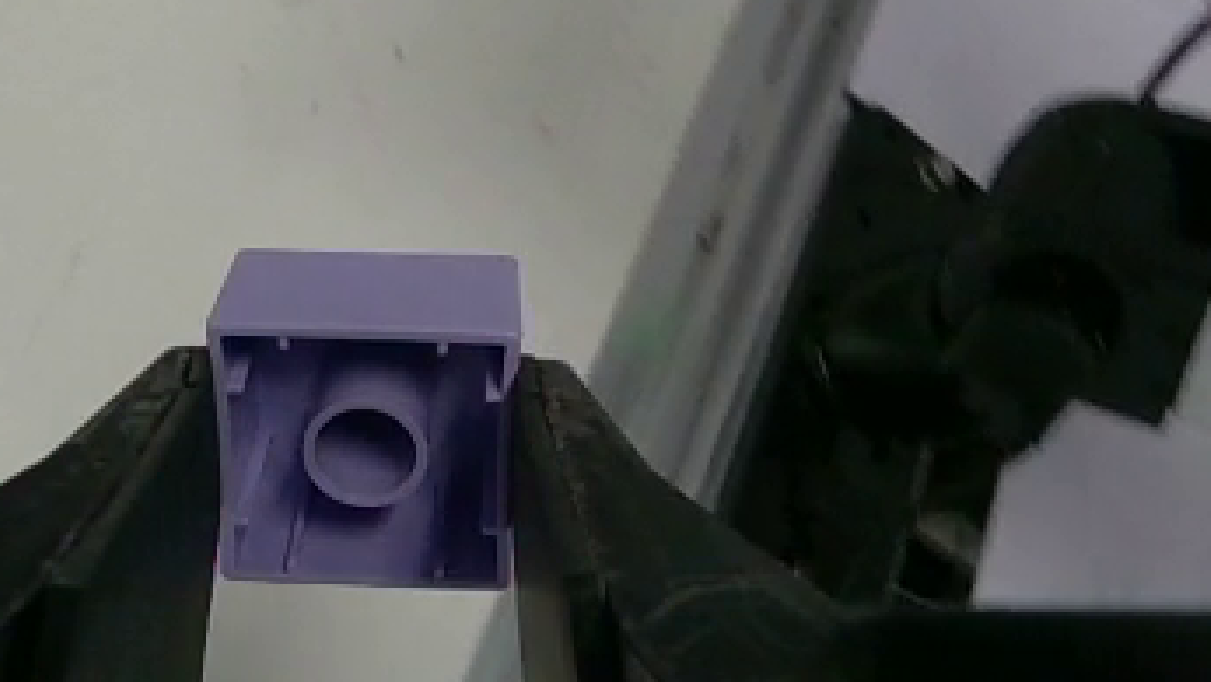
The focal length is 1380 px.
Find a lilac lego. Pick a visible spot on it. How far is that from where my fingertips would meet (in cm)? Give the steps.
Where the fingertips would meet: at (369, 388), depth ≈ 14.9 cm
Lilac lego: at (362, 368), depth ≈ 14.3 cm
Forward = object depth − fingertip depth = 14.3 − 14.9 = -0.6 cm
Right of the fingertips ≈ 0.0 cm
Down from the fingertips ≈ -0.3 cm
Straight-line distance = √(forward² + right² + down²) = √((-0.6)² + 0.0² + (-0.3)²) = 0.7 cm
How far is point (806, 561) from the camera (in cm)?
45.3
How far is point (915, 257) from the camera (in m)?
0.452
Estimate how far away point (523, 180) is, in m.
0.453
